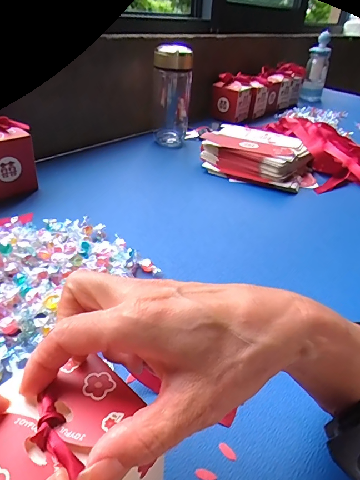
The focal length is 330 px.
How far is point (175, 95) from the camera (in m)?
0.677
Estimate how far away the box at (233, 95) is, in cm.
93.0
